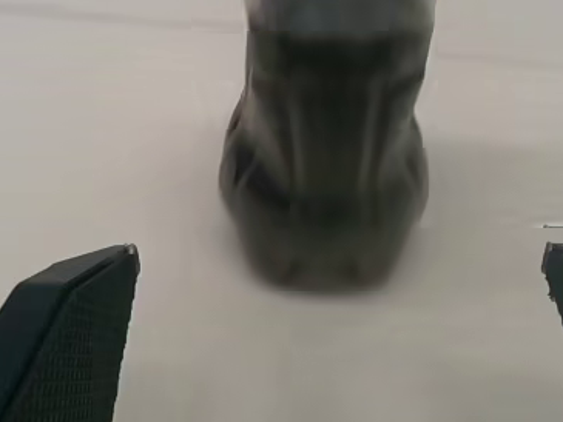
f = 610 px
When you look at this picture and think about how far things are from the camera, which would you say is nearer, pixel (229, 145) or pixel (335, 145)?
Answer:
pixel (335, 145)
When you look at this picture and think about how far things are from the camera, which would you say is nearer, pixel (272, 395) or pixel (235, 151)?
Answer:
pixel (272, 395)
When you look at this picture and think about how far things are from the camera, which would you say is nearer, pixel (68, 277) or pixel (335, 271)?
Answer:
pixel (68, 277)
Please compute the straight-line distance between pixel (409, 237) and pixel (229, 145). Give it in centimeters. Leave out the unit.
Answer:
6.0
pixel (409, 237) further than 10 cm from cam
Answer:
Yep.
